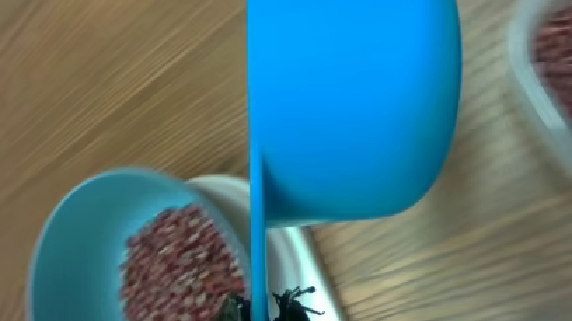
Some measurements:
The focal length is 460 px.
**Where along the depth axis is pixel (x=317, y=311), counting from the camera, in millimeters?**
roughly 288 millimeters

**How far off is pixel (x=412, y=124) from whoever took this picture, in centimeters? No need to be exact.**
roughly 10 centimeters

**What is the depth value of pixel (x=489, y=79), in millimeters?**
roughly 275 millimeters

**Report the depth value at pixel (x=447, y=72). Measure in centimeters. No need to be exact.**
roughly 10 centimeters

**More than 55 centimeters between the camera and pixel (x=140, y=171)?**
no

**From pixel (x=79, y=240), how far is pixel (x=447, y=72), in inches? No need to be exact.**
roughly 11 inches

